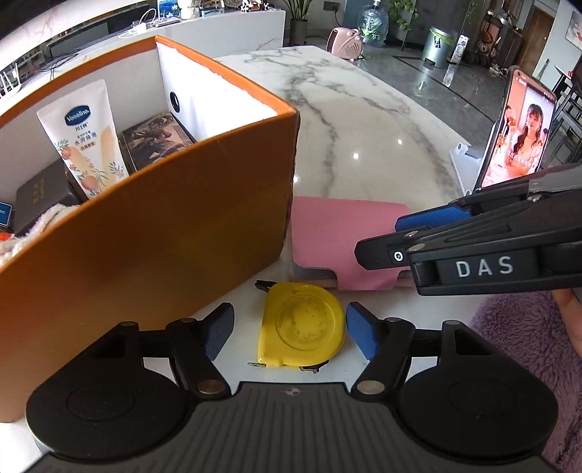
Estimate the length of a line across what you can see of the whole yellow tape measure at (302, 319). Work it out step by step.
Real size ≈ 4.7 cm
Edge pixels: (299, 368), (305, 283)
Size in pixels = √((305 - 299)² + (368 - 283)²) = 85 px
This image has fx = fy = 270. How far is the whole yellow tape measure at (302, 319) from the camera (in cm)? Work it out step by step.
Depth = focal length × real size / size in pixels = 270 × 4.7 / 85 = 14.9 cm
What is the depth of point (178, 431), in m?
0.044
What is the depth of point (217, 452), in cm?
4.0
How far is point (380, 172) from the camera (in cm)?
26.0
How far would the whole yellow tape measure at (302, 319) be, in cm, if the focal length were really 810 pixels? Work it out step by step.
Depth = focal length × real size / size in pixels = 810 × 4.7 / 85 = 44.8 cm
